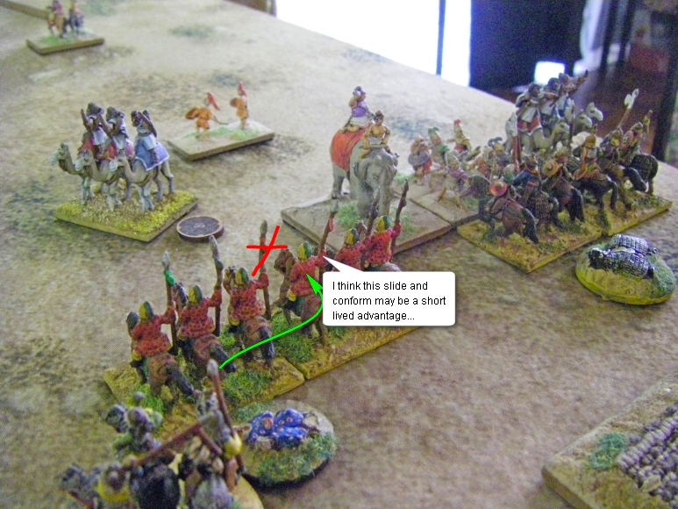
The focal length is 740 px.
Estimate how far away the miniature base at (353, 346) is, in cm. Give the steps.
Edge pixels: (277, 314), (416, 329)
Actual size ≈ 3.9 cm
Size in pixels = sqrt((416 - 277)^2 + (329 - 314)^2) = 140 px
Distance from the camera = focal length * actual size / size in pixels = 740 * 3.9 / 140 = 20.6 cm
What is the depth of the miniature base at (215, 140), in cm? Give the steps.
Edge pixels: (174, 151), (265, 126)
Actual size ≈ 4.0 cm
Size in pixels = sqrt((265 - 174)^2 + (151 - 126)^2) = 94 px
Distance from the camera = focal length * actual size / size in pixels = 740 * 4.0 / 94 = 31.5 cm
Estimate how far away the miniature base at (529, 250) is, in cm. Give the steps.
Edge pixels: (456, 231), (602, 234)
Actual size ≈ 5.0 cm
Size in pixels = sqrt((602 - 456)^2 + (234 - 231)^2) = 146 px
Distance from the camera = focal length * actual size / size in pixels = 740 * 5.0 / 146 = 25.3 cm
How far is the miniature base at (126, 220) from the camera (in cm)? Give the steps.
Edge pixels: (54, 211), (197, 205)
Actual size ≈ 5.1 cm
Size in pixels = sqrt((197 - 54)^2 + (211 - 205)^2) = 143 px
Distance from the camera = focal length * actual size / size in pixels = 740 * 5.1 / 143 = 26.4 cm
